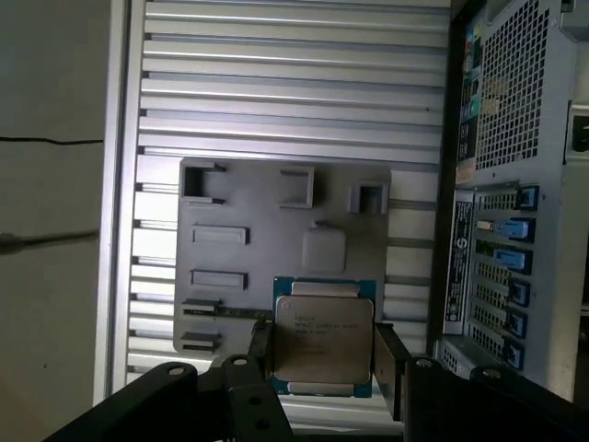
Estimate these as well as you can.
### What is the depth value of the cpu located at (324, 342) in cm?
15.8

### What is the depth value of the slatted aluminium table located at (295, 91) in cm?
37.6

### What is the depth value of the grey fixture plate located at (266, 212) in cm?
37.5

